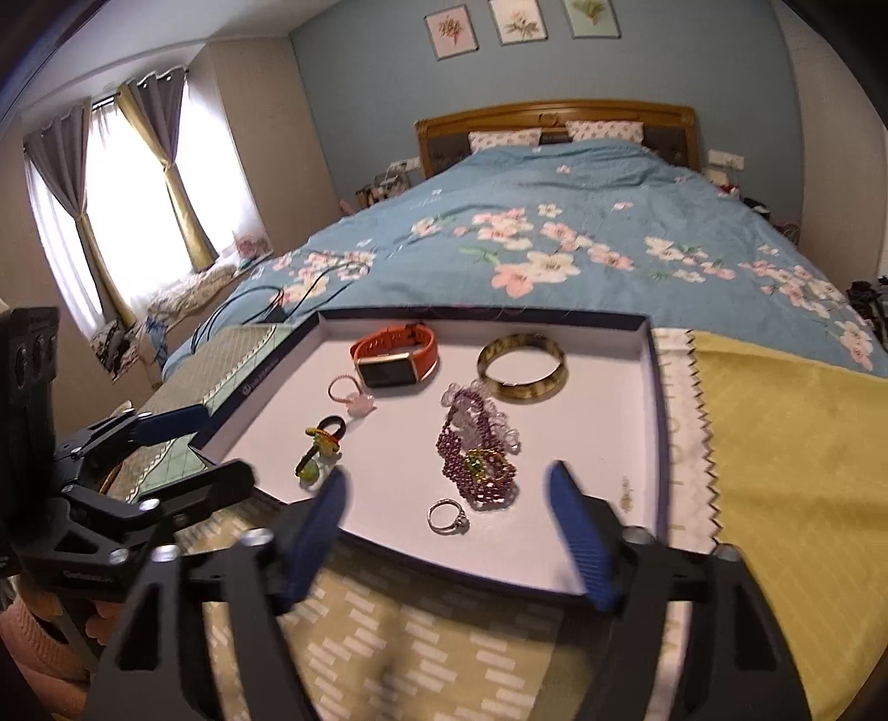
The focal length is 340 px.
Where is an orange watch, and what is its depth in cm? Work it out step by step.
Location: (381, 369)
Edges: (354, 364), (437, 348)
Size in pixels = √((437 - 354)² + (364 - 348)²) = 85 px
Physical size ≈ 6.2 cm
Distance = focal length × physical size / size in pixels = 340 × 6.2 / 85 = 24.8 cm
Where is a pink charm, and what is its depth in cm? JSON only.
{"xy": [359, 404], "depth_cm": 23.5}
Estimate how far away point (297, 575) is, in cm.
6.3
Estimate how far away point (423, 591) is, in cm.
13.7
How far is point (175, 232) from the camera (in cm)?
169.7
